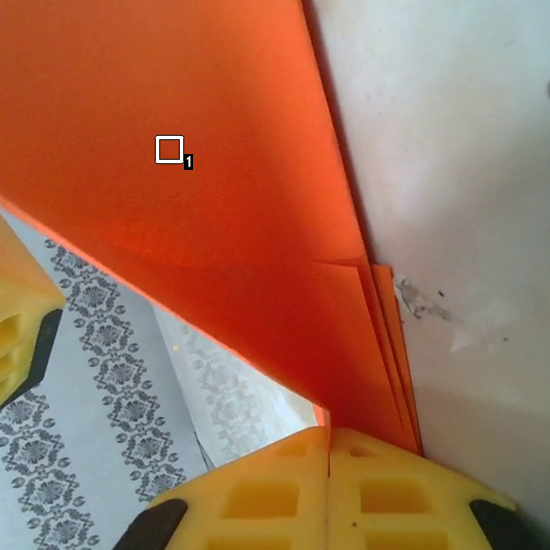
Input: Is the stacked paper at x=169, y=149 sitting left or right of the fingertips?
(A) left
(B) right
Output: A
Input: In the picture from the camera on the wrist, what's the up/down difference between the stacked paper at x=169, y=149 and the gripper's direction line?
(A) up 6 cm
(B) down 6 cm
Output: A
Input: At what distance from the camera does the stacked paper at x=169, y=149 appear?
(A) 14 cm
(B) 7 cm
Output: B
